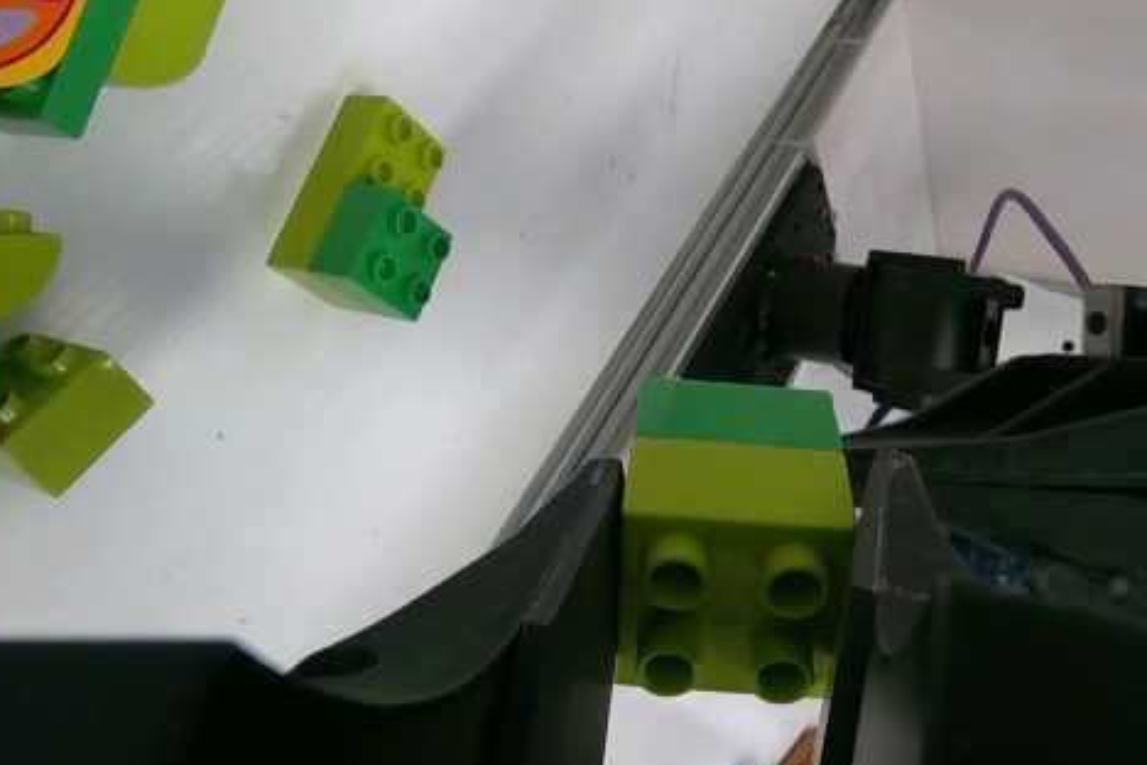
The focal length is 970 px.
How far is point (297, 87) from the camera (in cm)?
29.9
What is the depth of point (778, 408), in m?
0.157
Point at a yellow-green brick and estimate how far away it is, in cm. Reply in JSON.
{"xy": [376, 143], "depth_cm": 30.5}
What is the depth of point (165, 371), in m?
0.275
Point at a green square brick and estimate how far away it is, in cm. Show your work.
Position in the image: (741, 530)
Edges: (728, 689), (744, 444)
Size in pixels = √((744 − 728)² + (689 − 444)²) = 246 px
Physical size ≈ 3.5 cm
Depth = focal length × physical size / size in pixels = 970 × 3.5 / 246 = 13.8 cm
